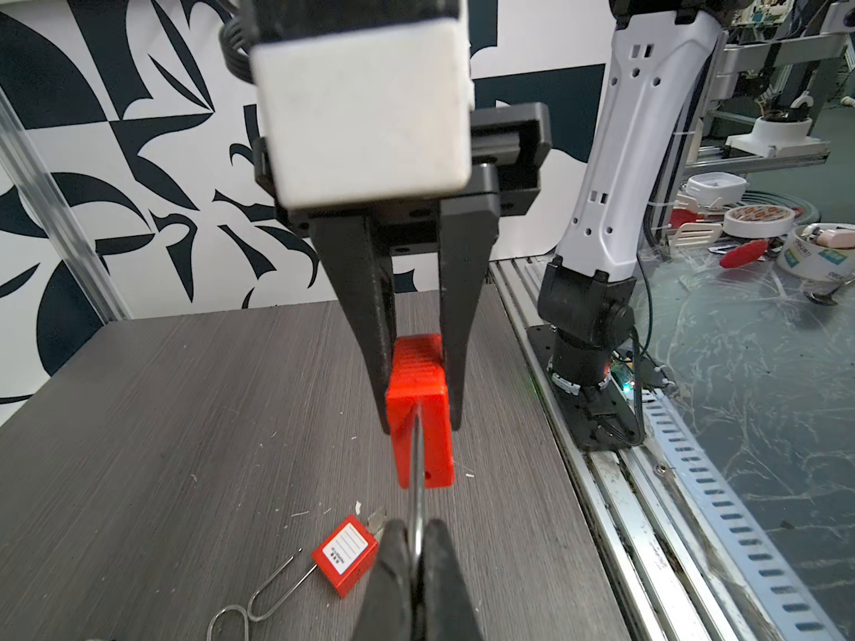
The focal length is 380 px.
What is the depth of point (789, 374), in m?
0.449
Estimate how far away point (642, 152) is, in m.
0.319
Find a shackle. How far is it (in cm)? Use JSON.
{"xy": [416, 473], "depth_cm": 9.7}
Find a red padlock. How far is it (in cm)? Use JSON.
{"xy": [434, 426], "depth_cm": 12.7}
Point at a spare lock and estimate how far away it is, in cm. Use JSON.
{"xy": [345, 556], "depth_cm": 31.9}
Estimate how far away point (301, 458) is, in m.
0.427
